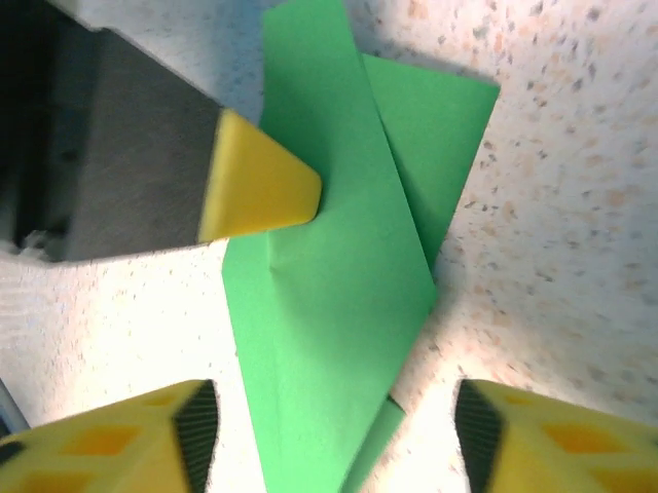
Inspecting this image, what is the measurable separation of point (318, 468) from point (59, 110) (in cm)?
13.6

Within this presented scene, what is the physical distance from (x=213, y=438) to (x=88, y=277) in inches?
10.11

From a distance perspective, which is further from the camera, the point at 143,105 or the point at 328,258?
the point at 328,258

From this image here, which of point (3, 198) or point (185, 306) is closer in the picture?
point (3, 198)

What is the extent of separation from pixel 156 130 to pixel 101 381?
0.839 feet

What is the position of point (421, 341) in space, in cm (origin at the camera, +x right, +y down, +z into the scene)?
(2.8, 2.9, 12.7)

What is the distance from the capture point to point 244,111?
181 mm

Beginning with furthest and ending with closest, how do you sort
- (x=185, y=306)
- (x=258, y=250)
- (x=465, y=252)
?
(x=185, y=306) → (x=258, y=250) → (x=465, y=252)

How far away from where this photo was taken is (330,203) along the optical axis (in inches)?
5.39

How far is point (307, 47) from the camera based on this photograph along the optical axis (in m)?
0.15

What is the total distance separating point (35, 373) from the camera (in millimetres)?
385

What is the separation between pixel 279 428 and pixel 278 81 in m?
0.14

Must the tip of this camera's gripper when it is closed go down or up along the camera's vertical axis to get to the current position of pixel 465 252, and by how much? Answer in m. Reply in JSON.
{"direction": "up", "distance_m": 0.034}

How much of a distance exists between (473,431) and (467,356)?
0.04m

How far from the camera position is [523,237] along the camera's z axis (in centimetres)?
10.7

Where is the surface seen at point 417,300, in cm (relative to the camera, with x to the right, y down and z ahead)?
(2.6, 1.5, 12.2)

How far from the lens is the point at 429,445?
0.12 meters

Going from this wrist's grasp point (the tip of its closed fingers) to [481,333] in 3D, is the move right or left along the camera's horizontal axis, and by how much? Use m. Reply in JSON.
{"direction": "right", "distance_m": 0.042}

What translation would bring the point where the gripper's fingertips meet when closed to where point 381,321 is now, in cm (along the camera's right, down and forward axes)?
(1.5, -1.2, 3.4)

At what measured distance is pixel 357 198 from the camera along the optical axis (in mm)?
132

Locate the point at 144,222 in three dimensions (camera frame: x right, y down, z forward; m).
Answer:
(-0.046, -0.007, 0.099)

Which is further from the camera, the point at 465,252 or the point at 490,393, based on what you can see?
the point at 465,252

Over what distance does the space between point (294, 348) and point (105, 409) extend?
0.256ft

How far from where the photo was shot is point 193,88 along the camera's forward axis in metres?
0.10

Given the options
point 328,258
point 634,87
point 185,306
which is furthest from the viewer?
point 185,306

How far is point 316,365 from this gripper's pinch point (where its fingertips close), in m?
0.05

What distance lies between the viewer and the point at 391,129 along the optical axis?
129 mm
